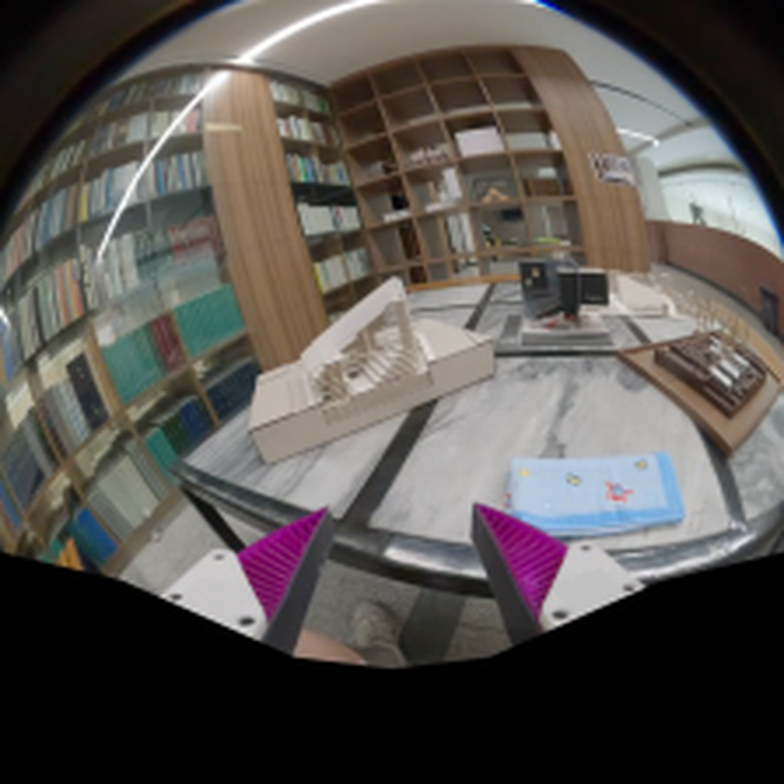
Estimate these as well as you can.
> What's the range from the camera to the long white architectural model? Measure in inches.
Roughly 25.5 in
> Camera distance of the light blue towel? Measure in inches.
Roughly 11.2 in
> How wide does the long white architectural model measure? Measure in inches.
Roughly 9.0 in
